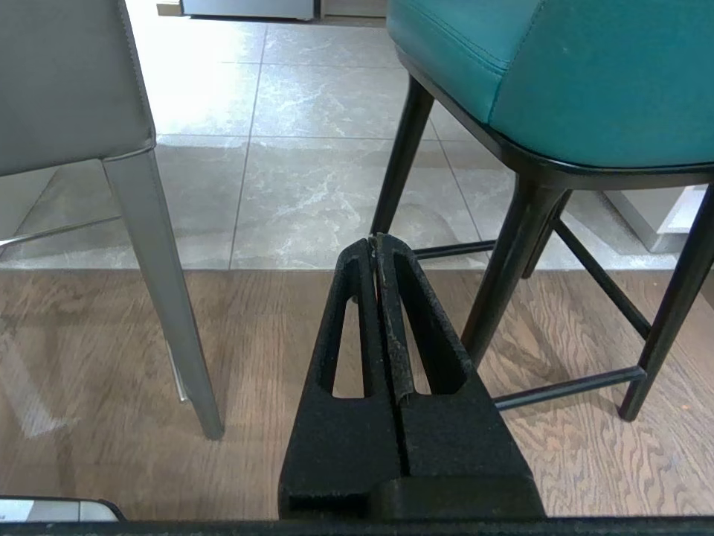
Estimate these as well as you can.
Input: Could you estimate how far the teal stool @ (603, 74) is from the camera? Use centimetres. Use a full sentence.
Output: The z-distance from the camera to the teal stool @ (603, 74) is 35.3 centimetres.
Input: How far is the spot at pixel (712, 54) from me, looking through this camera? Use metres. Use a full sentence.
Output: Relative to the camera, the spot at pixel (712, 54) sits at a depth of 0.333 metres.
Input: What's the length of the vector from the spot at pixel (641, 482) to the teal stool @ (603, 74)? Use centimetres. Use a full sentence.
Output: A straight line from the spot at pixel (641, 482) to the teal stool @ (603, 74) would be 70.3 centimetres long.
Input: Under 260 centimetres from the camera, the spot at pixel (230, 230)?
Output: yes
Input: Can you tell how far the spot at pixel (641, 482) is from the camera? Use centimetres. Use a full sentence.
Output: Seen from the camera, the spot at pixel (641, 482) lies at a depth of 78.4 centimetres.
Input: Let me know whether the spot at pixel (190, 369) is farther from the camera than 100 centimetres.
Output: no
